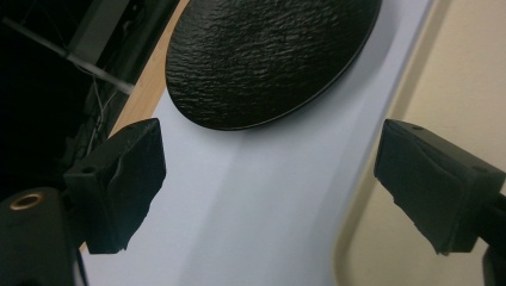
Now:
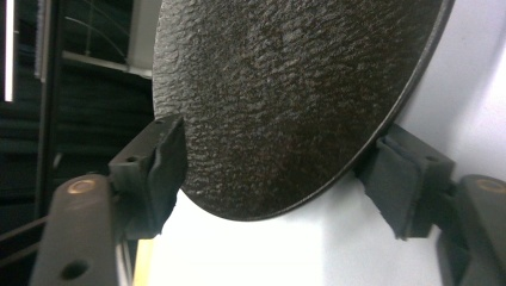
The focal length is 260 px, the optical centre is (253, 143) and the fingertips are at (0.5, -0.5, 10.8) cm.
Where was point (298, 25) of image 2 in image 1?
[297, 32]
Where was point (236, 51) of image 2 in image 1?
[250, 40]
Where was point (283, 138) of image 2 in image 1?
[279, 87]
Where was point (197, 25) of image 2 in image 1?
[218, 19]
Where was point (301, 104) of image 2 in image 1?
[293, 70]
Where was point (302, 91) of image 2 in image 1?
[295, 64]
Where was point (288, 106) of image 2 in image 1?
[284, 71]
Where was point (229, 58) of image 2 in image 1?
[243, 43]
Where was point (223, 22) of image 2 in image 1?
[242, 22]
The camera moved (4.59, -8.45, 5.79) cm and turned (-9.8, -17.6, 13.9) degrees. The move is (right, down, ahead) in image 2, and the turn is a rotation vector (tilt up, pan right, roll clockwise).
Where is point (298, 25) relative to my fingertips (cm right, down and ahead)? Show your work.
In image 1: (297, 32)
Lens distortion: small
Corrected for the turn = (297, 32) rotated by (9.8, 17.6, -13.9) degrees = (354, -59)
Disparity in y = -59 − 25 = -84 px
Pixels from centre = -59 − 143 = -202 px
Depth = (focal length × move down − pixels from centre × move ahead) ÷ disparity = (260 × (-8.45) − (-202) × 5.79) ÷ (-84) = (-2197 − (-1169.58)) ÷ (-84) = -1027.42 ÷ (-84) = 12.2 cm
Right of the camera = (x − centre x) × depth ÷ focal length = (298 − 253) × 12.2 ÷ 260 = 2.1 cm
Down from the camera = (y − centre y) × depth ÷ focal length = (25 − 143) × 12.2 ÷ 260 = -5.5 cm
From the fingertips = (right, down, depth) − fingertips = (2.1, -5.5, 12.2) − (0.5, -0.5, 10.8) = (1.6, -5.0, 1.4) cm
Is that point where the fingertips would close? no
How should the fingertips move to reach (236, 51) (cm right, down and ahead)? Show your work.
In image 1: (250, 40)
Lens distortion: small
Corrected for the turn = (250, 40) rotated by (9.8, 17.6, -13.9) degrees = (301, -26)
Disparity in y = -26 − 51 = -77 px
Pixels from centre = -26 − 143 = -169 px
Depth = (focal length × move down − pixels from centre × move ahead) ÷ disparity = (260 × (-8.45) − (-169) × 5.79) ÷ (-77) = (-2197 − (-978.51)) ÷ (-77) = -1218.49 ÷ (-77) = 15.8 cm
Right of the camera = (x − centre x) × depth ÷ focal length = (236 − 253) × 15.8 ÷ 260 = -1.0 cm
Down from the camera = (y − centre y) × depth ÷ focal length = (51 − 143) × 15.8 ÷ 260 = -5.6 cm
From the fingertips = (right, down, depth) − fingertips = (-1.0, -5.6, 15.8) − (0.5, -0.5, 10.8) = (-1.5, -5.1, 5.0) cm
Is that point where the fingertips would close? no
